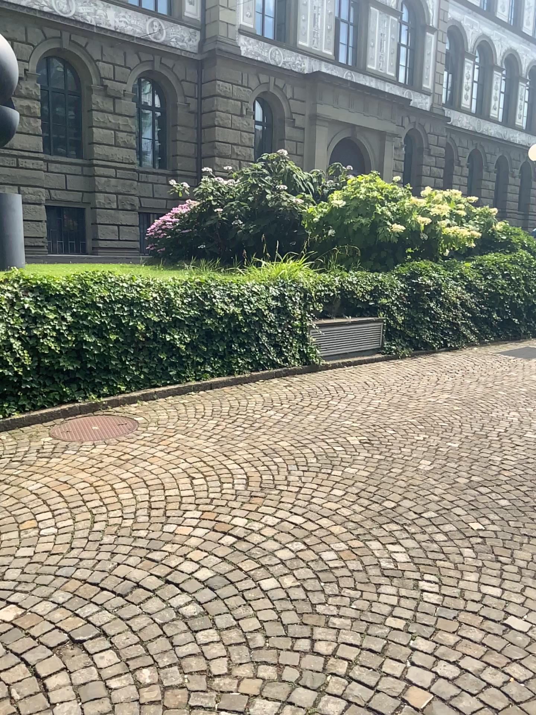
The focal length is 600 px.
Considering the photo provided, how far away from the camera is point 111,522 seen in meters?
3.53

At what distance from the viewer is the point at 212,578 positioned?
2.97m

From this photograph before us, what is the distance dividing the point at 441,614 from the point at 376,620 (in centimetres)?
31

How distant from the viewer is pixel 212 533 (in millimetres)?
3434

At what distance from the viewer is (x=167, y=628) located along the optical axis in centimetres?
258

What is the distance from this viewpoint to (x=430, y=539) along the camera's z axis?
136 inches

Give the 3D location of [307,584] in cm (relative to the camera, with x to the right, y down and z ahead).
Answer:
(20, 115, 294)

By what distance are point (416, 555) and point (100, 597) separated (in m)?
1.65

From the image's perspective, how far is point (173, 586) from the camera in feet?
9.47

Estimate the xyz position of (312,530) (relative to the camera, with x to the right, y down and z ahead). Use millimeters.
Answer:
(270, 1068, 3523)

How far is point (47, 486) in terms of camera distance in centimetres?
411

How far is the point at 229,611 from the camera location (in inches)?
106

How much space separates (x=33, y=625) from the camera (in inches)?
103

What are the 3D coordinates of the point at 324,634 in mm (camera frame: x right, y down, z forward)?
(243, 1215, 2551)
